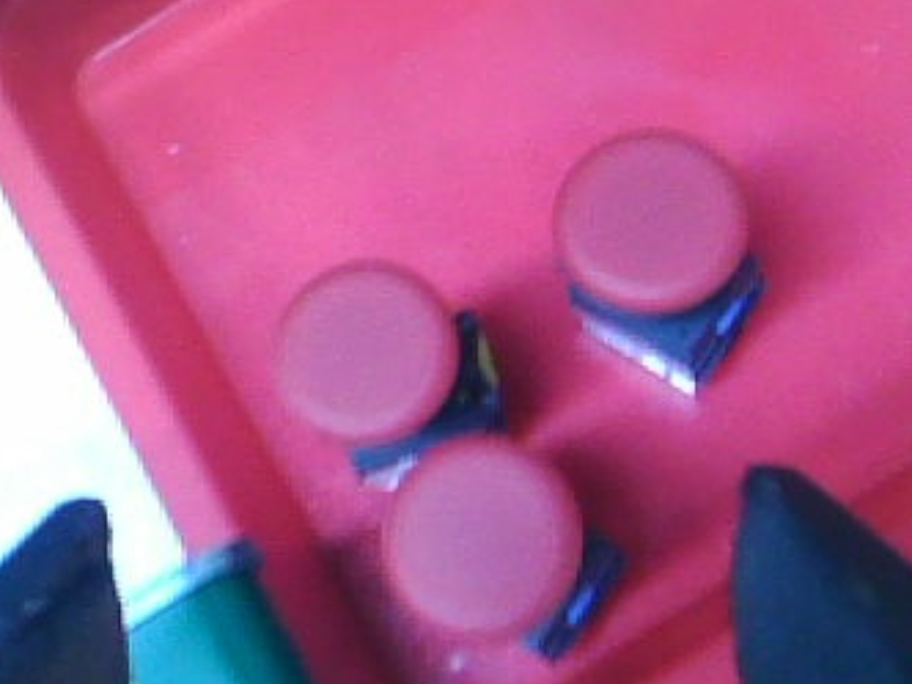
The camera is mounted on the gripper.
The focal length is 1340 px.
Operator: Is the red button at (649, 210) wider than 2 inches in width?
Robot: No.
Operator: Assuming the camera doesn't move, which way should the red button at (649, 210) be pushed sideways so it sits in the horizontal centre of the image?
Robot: Left.
